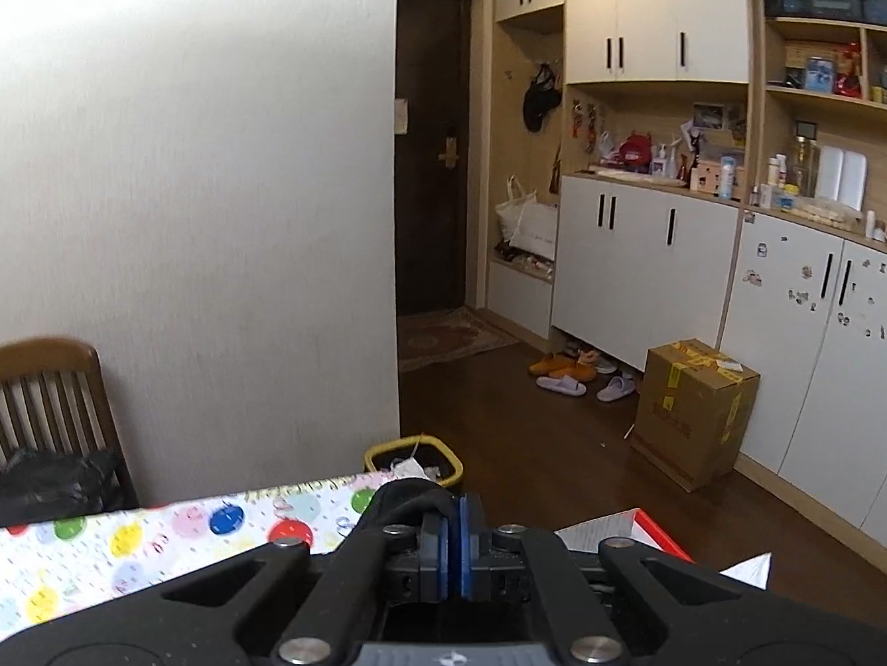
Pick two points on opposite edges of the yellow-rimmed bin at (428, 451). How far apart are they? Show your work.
Physical size ≈ 25.8 cm
Edge pixels: (373, 446), (463, 468)
Apparent size = √((463 - 373)² + (468 - 446)²) = 93 px
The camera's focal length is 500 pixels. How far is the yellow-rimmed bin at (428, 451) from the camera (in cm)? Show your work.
Distance from the camera = focal length × physical size / apparent size = 500 × 25.8 / 93 = 138.7 cm
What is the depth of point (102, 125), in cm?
71.4
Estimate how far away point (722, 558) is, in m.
1.31
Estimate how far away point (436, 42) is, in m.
2.36
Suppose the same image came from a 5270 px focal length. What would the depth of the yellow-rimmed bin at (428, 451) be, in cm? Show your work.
Distance from the camera = focal length × physical size / apparent size = 5270 × 25.8 / 93 = 1462.0 cm
